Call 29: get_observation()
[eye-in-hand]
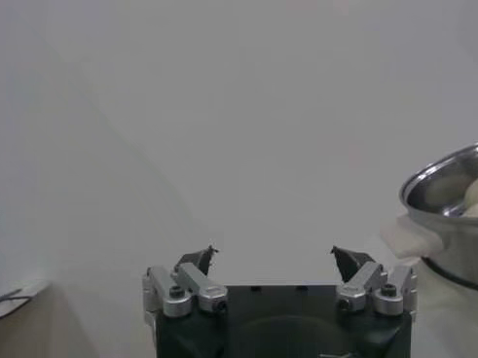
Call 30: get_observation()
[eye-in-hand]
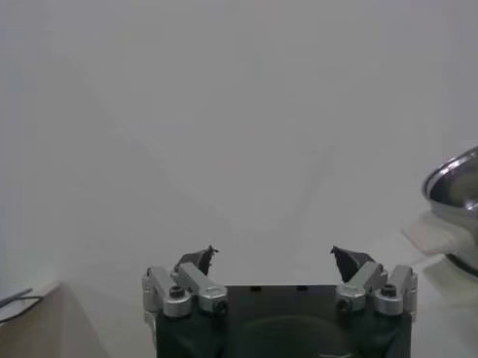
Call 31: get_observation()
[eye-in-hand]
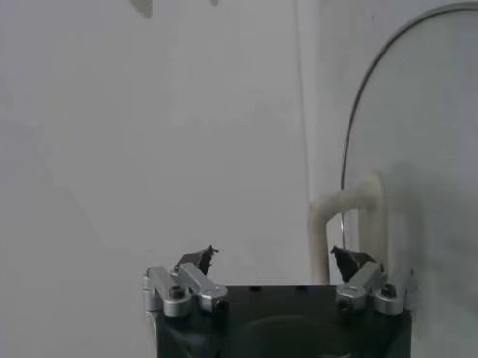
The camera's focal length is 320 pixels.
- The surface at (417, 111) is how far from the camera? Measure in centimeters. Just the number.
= 18.9
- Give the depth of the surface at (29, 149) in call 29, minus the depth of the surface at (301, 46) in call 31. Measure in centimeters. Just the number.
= 15.8
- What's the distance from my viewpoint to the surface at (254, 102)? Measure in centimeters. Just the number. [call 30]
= 59.0
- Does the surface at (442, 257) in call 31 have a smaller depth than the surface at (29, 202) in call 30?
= yes
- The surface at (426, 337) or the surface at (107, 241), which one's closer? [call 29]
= surface at (426, 337)
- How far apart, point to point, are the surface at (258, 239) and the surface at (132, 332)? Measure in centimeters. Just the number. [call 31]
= 26.9
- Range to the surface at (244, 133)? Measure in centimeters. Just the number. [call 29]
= 61.1
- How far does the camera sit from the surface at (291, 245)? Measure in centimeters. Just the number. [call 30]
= 63.6
